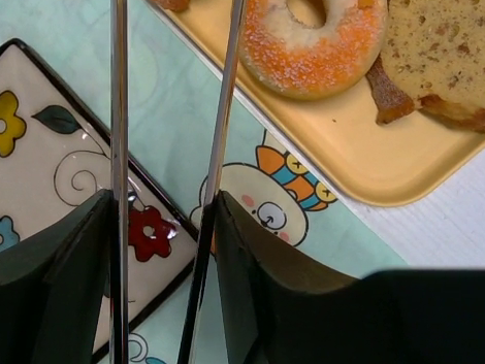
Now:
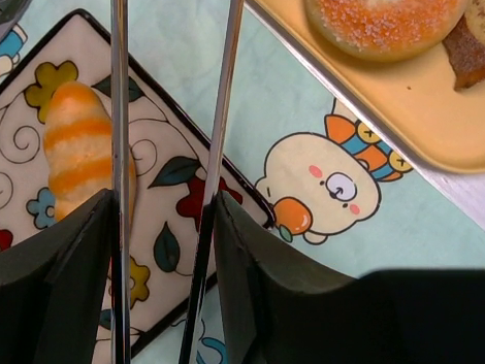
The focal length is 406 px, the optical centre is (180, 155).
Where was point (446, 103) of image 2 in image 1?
[368, 136]
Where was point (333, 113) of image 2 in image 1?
[264, 145]
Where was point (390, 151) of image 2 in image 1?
[316, 182]
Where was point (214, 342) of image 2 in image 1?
[156, 362]
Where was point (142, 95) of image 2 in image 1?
[79, 127]
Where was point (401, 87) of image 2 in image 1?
[327, 119]
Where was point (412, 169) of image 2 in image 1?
[336, 200]
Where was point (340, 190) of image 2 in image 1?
[270, 219]
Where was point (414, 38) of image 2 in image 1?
[330, 82]
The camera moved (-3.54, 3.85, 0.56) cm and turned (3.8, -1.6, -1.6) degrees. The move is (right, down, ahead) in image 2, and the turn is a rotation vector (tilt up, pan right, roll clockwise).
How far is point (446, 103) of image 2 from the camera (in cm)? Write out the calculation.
Same point in image 1: (368, 136)
Lens distortion: small
With the camera's turn undone = (368, 136) rotated by (-3.8, 1.6, 1.6) degrees = (382, 168)
Parallax in y = 168 - 103 = 65 px
Pixels from centre = 168 - 155 = 13 px
Depth = (focal length · move down - pixels from centre · move ahead) / parallax = (406 · 3.85 - 13 · 0.56) / 65 = (1563.1 - 7.28) / 65 = 1555.82 / 65 = 23.9 cm
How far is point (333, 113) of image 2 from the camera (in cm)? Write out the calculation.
Same point in image 1: (264, 145)
Lens distortion: small
With the camera's turn undone = (264, 145) rotated by (-3.8, 1.6, 1.6) degrees = (276, 174)
Parallax in y = 174 - 113 = 61 px
Pixels from centre = 174 - 155 = 19 px
Depth = (focal length · move down - pixels from centre · move ahead) / parallax = (406 · 3.85 - 19 · 0.56) / 61 = (1563.1 - 10.64) / 61 = 1552.46 / 61 = 25.5 cm
